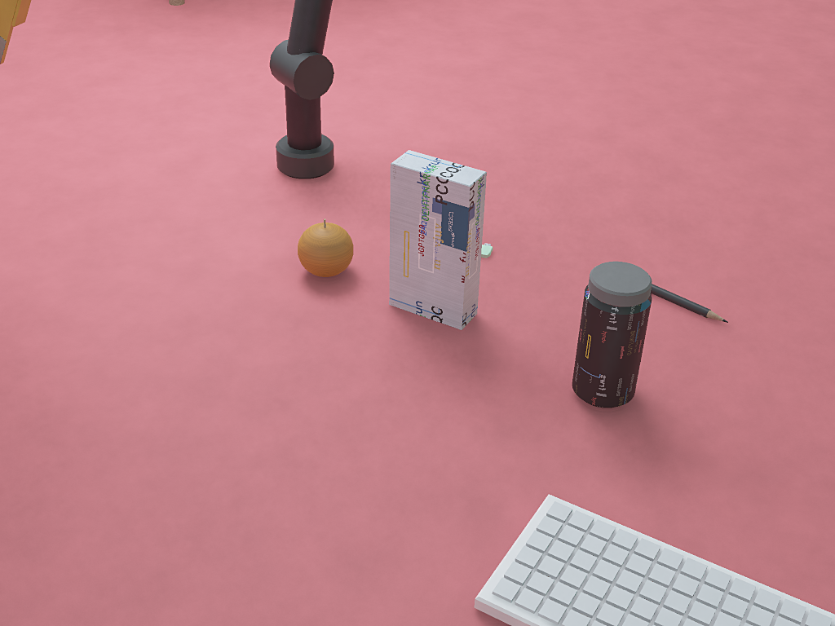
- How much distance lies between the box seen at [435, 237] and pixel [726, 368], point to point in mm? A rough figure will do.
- 317 millimeters
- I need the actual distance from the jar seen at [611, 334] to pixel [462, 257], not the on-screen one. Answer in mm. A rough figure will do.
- 180 millimeters
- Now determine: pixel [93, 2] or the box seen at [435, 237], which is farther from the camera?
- Pixel [93, 2]
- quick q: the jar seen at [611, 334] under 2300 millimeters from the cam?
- Yes
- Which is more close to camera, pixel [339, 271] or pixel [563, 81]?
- Pixel [339, 271]
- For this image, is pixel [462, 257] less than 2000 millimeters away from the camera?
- Yes
